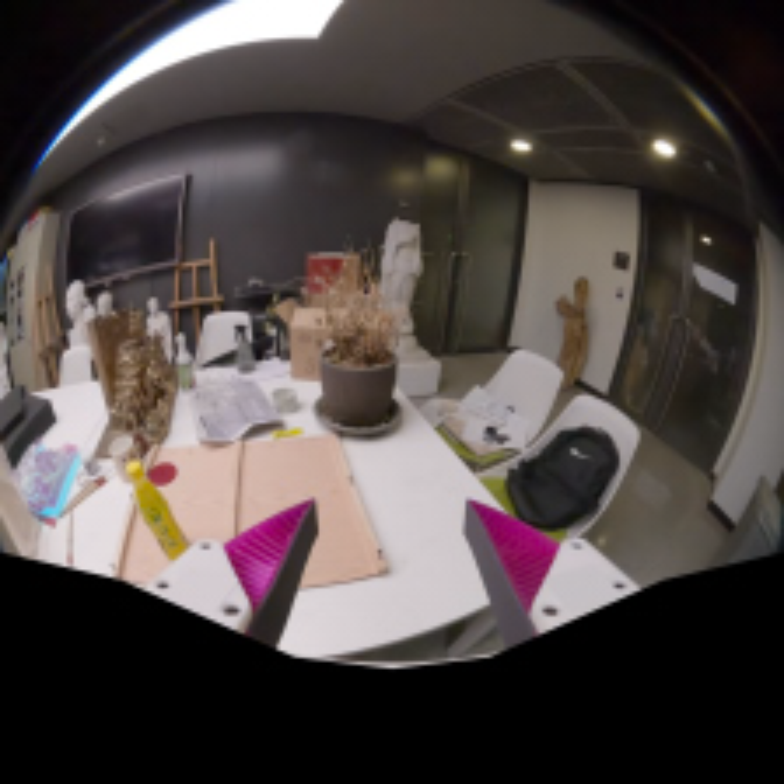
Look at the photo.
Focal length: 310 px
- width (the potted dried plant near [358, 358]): 215 millimeters.
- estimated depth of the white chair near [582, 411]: 1116 millimeters.
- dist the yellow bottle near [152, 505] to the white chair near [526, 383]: 1636 millimeters.
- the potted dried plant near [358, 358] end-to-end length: 383 millimeters.
